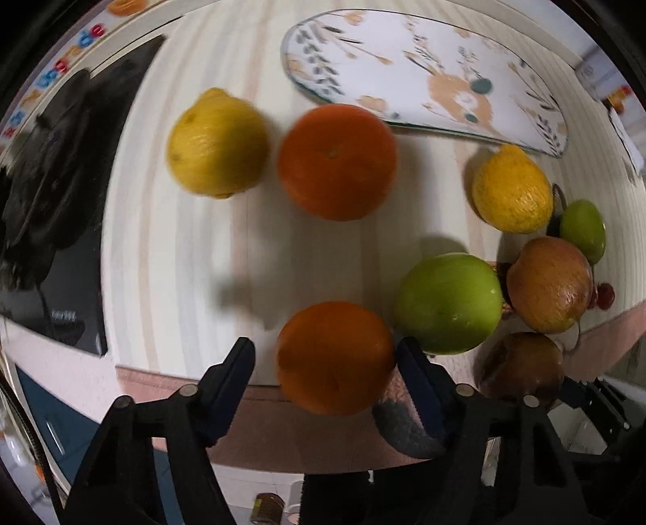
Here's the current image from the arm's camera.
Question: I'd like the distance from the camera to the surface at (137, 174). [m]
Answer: 0.156 meters.

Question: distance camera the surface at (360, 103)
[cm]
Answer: 14.1 centimeters.

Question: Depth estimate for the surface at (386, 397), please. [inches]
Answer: 6.0 inches.

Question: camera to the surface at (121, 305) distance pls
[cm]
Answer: 15.7 centimeters.

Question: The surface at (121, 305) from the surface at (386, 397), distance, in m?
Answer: 0.224 meters.

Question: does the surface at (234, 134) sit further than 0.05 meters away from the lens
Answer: Yes.

